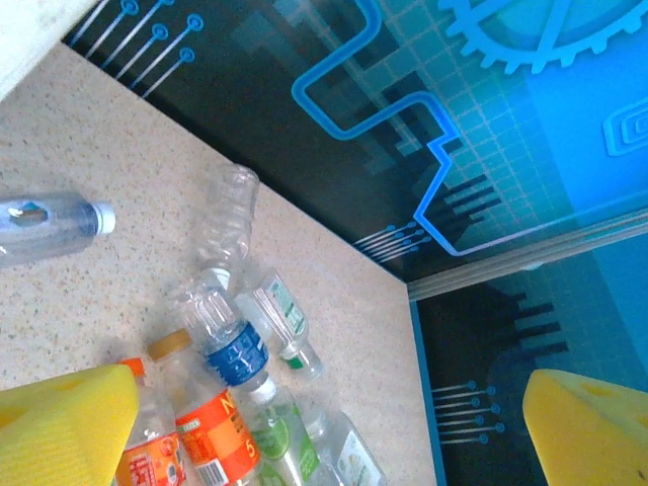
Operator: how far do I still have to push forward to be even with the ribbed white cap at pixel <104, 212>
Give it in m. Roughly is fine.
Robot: About 0.26 m
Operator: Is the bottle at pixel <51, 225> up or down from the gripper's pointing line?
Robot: Down
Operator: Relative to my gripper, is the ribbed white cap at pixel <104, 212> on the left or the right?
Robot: Left
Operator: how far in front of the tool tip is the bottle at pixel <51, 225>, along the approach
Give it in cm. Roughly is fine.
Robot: About 22 cm
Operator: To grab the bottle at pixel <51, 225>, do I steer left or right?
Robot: Left
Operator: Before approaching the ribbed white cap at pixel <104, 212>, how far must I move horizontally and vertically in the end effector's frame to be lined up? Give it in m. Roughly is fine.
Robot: 0.21 m left, 0.07 m down
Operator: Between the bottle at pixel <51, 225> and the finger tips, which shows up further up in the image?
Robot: The bottle at pixel <51, 225>
